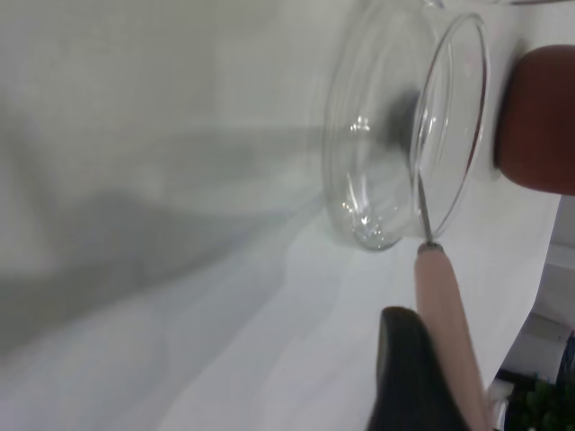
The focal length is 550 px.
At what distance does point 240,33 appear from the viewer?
116mm

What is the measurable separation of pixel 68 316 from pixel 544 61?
12.43 inches

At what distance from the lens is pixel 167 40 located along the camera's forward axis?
9.9 cm

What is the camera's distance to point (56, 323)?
9.3 cm

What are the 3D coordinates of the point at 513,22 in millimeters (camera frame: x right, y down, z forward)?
(124, -113, 315)

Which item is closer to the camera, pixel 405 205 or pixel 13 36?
pixel 13 36

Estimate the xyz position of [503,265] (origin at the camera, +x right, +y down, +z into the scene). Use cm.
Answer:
(19.1, 4.0, 50.5)

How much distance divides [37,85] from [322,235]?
10.5 cm

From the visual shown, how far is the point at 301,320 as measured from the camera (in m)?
0.173

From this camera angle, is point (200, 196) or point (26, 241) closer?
point (26, 241)

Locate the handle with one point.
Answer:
[446, 313]

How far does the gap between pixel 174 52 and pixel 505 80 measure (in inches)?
10.91

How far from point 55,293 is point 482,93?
25.6 cm

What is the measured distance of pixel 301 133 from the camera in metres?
0.147

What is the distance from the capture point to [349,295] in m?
0.204

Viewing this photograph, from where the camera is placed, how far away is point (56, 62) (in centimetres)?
8.2

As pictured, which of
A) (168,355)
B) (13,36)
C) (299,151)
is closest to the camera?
(13,36)

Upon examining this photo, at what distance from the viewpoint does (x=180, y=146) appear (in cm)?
10.8
